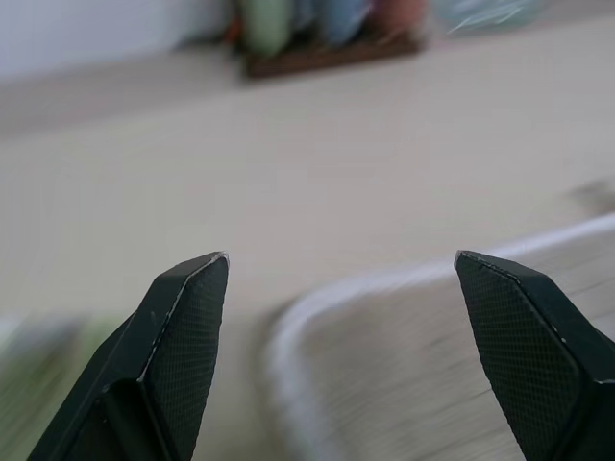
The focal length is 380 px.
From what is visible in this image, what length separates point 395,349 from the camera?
156 millimetres

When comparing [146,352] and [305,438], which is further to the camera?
[305,438]

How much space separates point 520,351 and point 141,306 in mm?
72

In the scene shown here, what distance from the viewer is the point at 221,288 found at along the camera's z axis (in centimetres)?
9.9

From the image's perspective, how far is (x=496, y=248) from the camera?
0.197 meters

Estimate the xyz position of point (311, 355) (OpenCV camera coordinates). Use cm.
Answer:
(0.2, 5.1, 15.7)

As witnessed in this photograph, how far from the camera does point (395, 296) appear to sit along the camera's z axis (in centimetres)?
17.7

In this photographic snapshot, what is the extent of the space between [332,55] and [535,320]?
403 mm

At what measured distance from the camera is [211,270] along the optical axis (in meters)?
0.091

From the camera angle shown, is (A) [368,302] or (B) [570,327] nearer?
(B) [570,327]

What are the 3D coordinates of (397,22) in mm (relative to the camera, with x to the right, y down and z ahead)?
(97, -227, 406)

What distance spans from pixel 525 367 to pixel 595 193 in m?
0.211

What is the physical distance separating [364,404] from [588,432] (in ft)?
0.297

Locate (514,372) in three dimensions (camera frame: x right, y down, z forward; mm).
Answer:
(42, 28, 75)

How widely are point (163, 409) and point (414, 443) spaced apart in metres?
0.100

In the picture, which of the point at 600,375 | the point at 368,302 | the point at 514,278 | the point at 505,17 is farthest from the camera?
the point at 505,17

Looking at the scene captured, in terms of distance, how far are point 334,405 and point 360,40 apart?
394 mm

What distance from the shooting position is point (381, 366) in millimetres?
151

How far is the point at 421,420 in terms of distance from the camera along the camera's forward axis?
133mm

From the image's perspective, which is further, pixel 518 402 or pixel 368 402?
pixel 368 402

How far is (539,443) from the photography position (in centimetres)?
6.8

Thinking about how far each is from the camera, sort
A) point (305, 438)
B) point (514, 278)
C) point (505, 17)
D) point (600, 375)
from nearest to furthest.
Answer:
1. point (600, 375)
2. point (514, 278)
3. point (305, 438)
4. point (505, 17)

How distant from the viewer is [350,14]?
15.21 inches
